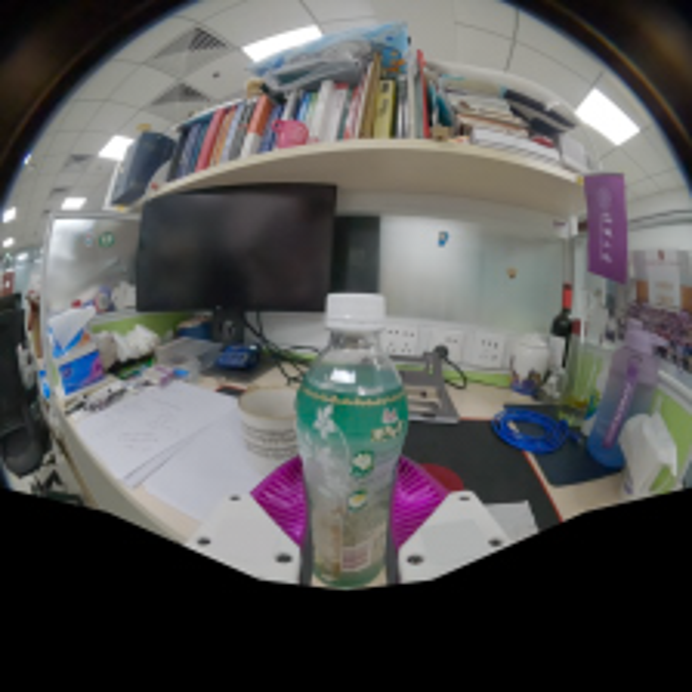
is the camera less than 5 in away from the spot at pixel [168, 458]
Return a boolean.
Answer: false
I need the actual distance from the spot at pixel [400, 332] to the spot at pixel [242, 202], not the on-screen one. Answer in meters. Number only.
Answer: 0.503
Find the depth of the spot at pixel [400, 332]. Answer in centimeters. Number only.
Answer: 65.0
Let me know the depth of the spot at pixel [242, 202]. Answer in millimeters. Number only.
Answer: 552
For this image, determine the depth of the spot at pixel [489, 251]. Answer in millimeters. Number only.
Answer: 587
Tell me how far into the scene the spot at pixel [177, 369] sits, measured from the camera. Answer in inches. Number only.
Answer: 21.0
